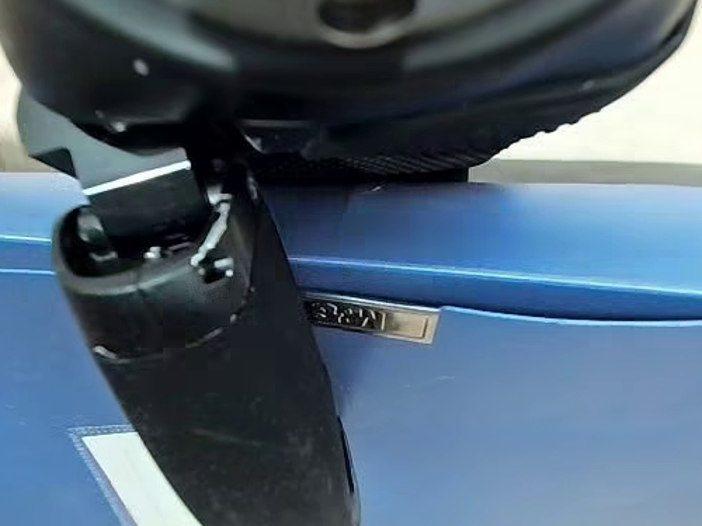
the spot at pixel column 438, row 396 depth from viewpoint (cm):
9.9
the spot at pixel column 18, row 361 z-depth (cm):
9.1
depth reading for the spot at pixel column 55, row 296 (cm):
8.1
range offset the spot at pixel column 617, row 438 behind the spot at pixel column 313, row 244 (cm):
3.6
